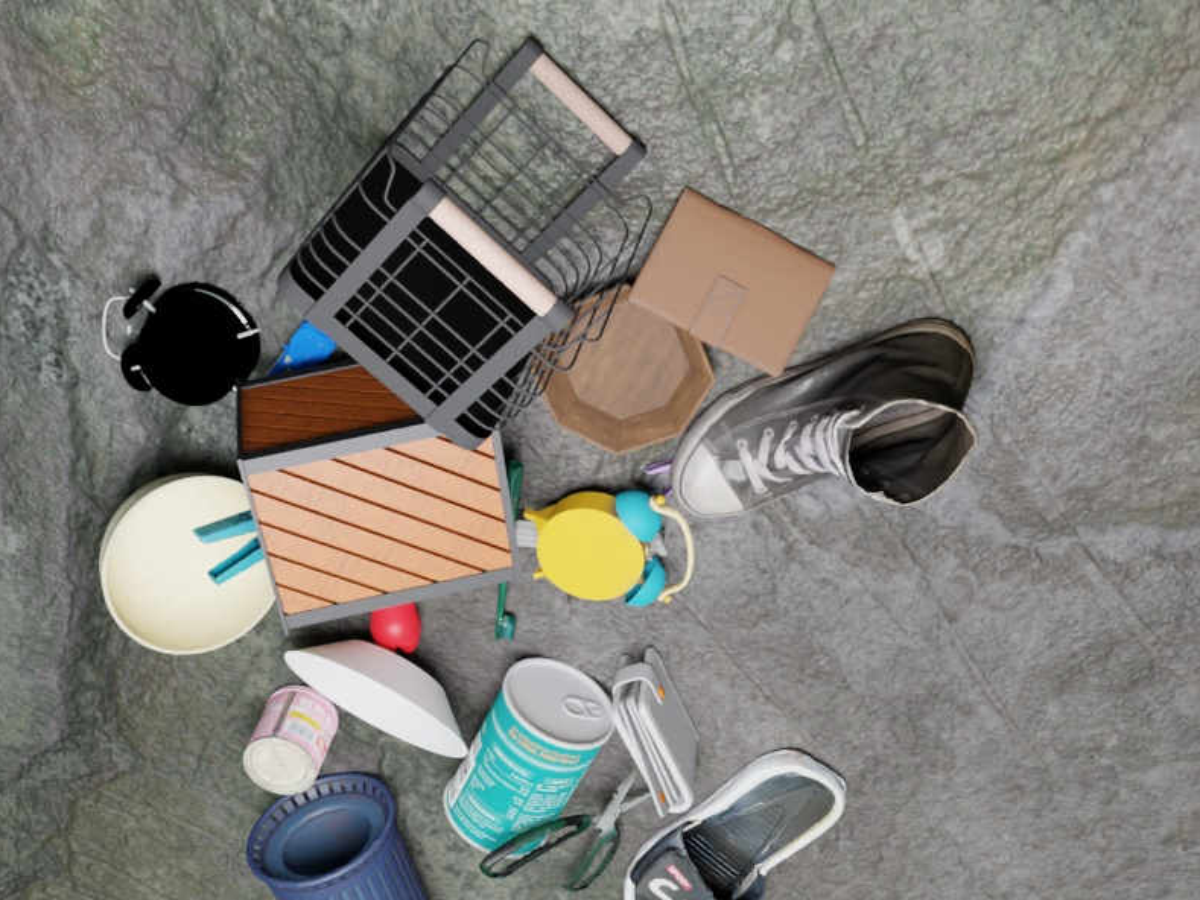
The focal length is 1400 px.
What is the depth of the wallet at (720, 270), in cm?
96.5
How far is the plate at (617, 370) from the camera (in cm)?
101.8
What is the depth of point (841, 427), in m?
0.931
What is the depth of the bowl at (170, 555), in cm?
112.6
